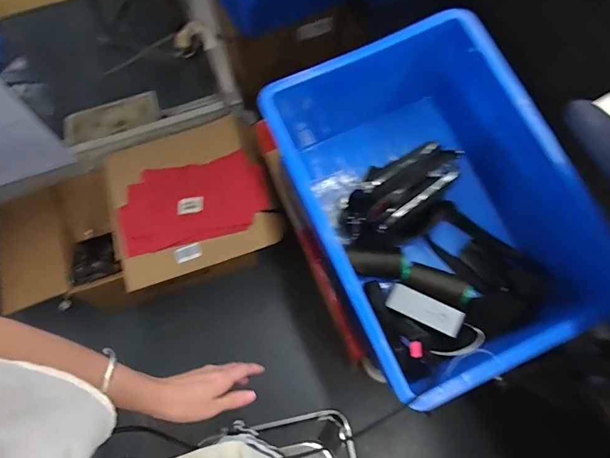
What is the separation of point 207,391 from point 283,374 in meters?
0.608

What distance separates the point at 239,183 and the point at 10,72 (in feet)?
2.012

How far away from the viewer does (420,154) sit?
0.664 m

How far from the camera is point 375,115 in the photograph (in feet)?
2.728

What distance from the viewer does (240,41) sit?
1112mm

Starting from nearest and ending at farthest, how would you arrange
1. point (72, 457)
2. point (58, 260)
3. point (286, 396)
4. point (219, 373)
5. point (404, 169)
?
point (72, 457)
point (219, 373)
point (404, 169)
point (286, 396)
point (58, 260)

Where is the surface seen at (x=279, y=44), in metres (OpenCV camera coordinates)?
(-0.067, -0.504, 1.171)

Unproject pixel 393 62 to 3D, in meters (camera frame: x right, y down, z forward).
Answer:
(0.152, -0.281, 0.712)

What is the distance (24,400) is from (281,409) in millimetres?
845

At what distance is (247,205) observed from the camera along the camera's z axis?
0.890m

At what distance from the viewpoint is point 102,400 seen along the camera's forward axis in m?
0.286

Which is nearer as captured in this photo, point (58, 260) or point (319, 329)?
point (319, 329)

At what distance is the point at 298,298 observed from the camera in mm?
1068

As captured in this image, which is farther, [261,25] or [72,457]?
[261,25]

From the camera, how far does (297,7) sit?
1096 millimetres

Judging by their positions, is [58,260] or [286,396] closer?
[286,396]

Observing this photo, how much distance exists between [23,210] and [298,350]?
0.808m

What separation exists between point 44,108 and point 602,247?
4.533ft

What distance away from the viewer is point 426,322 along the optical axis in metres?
0.660

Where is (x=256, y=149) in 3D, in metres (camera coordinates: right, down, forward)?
(-0.103, -0.169, 0.909)

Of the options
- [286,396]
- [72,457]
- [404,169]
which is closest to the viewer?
[72,457]

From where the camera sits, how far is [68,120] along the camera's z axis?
1.328m

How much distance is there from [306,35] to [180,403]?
1.037 m
